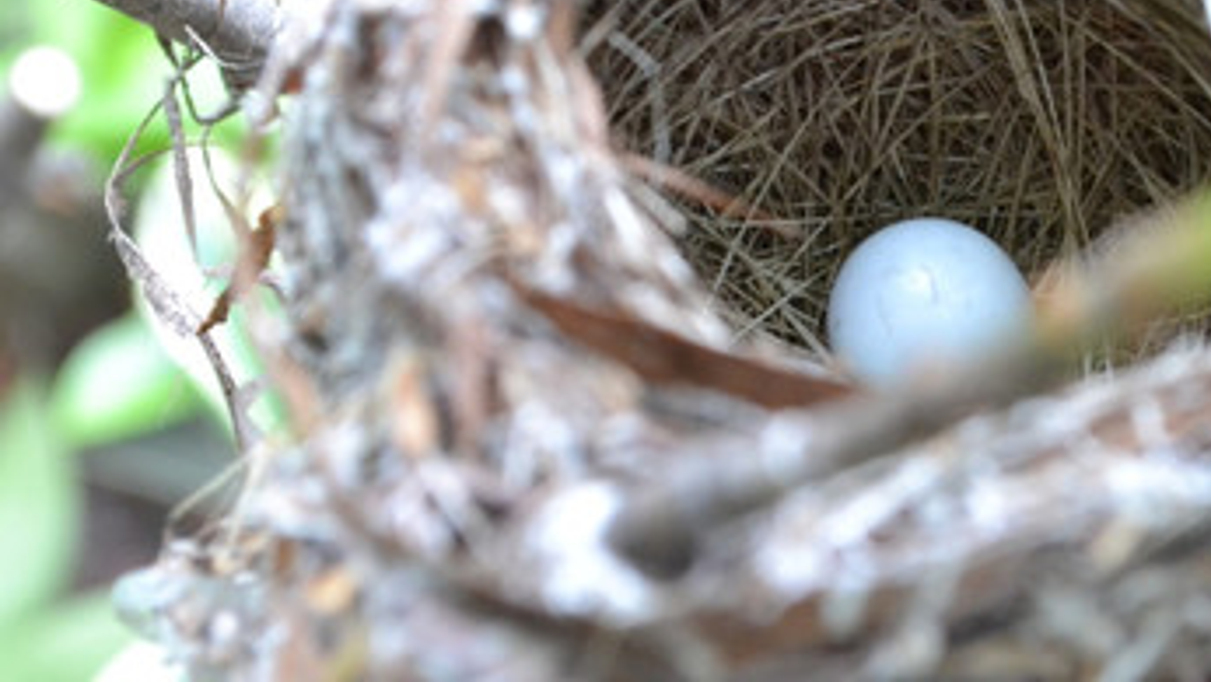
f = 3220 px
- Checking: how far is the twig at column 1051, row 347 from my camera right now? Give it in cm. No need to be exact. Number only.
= 17
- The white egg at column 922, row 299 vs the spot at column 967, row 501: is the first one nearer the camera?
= no
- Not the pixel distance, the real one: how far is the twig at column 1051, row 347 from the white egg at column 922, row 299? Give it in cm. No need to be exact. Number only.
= 10
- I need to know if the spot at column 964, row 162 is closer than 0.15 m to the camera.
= no
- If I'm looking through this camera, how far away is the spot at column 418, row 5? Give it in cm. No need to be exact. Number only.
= 21
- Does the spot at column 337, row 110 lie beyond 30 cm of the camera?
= no
